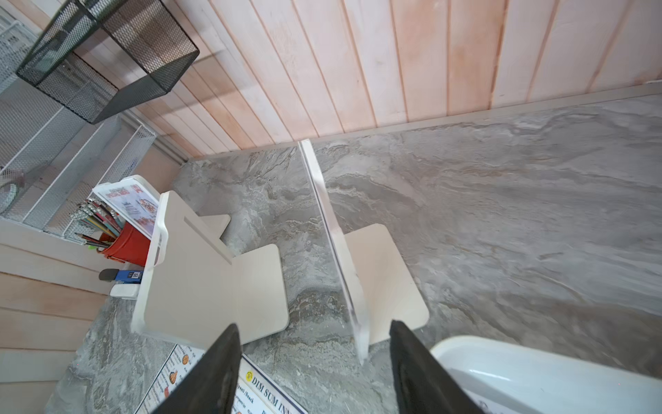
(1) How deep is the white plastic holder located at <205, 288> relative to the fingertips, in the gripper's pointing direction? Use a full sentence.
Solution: Along the gripper's pointing direction, the white plastic holder located at <205, 288> lies ahead of the fingertips by 18.2 cm.
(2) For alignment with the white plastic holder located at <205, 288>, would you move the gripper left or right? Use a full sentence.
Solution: To center on the white plastic holder located at <205, 288>, the arm must translate left.
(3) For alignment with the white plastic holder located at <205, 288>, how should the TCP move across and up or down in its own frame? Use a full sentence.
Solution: In the end effector's frame, pointing the fingers straight at the white plastic holder located at <205, 288> calls for a shift of 16.6 cm to the left and 15.9 cm down.
